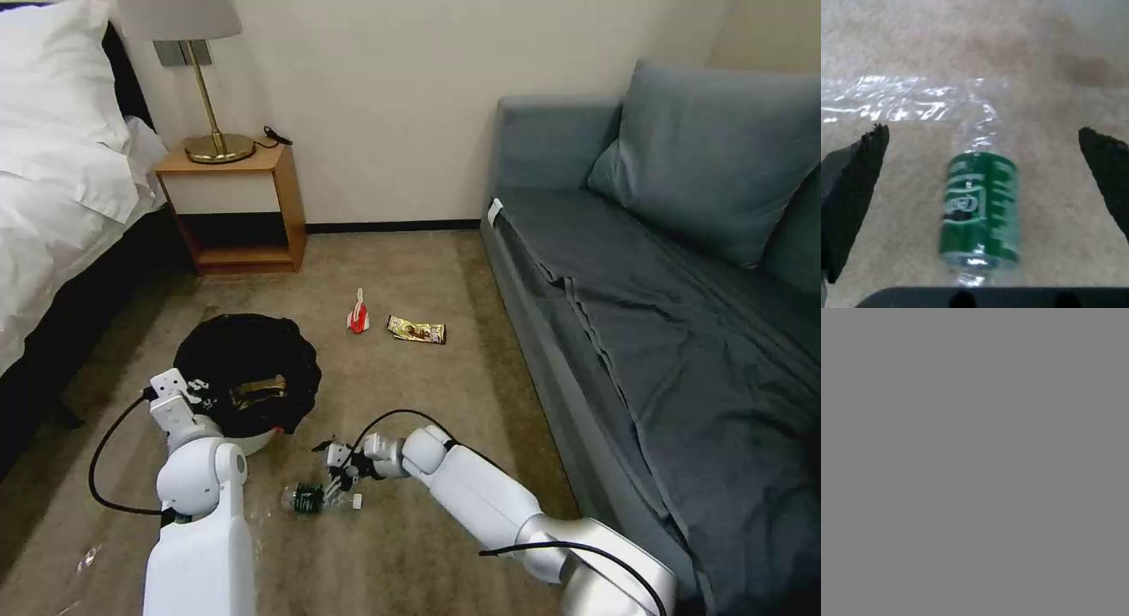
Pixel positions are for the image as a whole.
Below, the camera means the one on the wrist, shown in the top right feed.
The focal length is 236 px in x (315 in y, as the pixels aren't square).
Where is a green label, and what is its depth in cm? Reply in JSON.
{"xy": [980, 202], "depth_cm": 16.1}
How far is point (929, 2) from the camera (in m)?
0.343
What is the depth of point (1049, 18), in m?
0.362
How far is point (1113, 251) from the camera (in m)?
0.223
